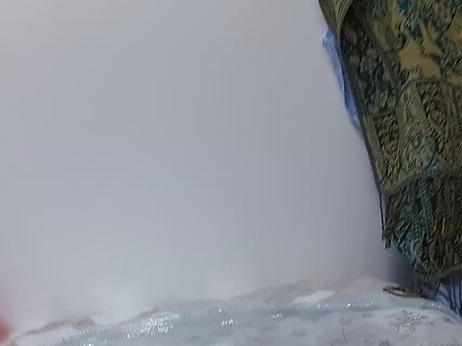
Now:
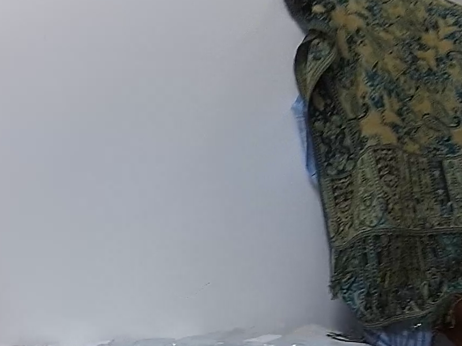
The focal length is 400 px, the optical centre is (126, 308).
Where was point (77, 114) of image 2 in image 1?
[91, 72]
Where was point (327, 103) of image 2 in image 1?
[359, 35]
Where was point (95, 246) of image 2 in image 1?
[128, 208]
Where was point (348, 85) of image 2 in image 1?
[379, 16]
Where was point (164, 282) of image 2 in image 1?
[205, 240]
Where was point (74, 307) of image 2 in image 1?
[113, 274]
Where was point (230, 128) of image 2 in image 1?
[259, 69]
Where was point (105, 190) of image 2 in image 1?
[132, 149]
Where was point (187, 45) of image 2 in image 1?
out of view
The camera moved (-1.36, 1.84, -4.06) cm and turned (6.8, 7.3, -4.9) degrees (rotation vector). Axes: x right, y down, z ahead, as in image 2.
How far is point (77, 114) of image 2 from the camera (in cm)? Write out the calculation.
Match in image 1: (91, 72)
Lens distortion: too large to triangulate
Estimated depth ~ 60.9 cm
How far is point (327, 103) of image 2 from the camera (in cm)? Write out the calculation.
Match in image 1: (359, 35)
Lens distortion: too large to triangulate
Estimated depth ~ 54.9 cm
